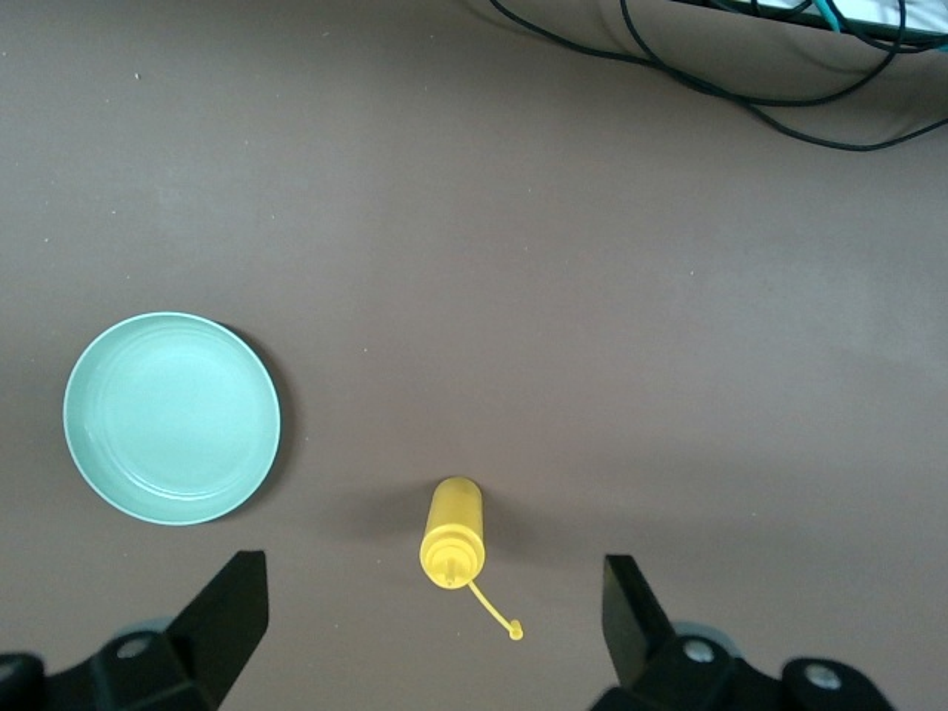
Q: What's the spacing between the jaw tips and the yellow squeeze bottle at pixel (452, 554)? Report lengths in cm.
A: about 25.9 centimetres
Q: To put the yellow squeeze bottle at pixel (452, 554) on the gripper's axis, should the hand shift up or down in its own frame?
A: down
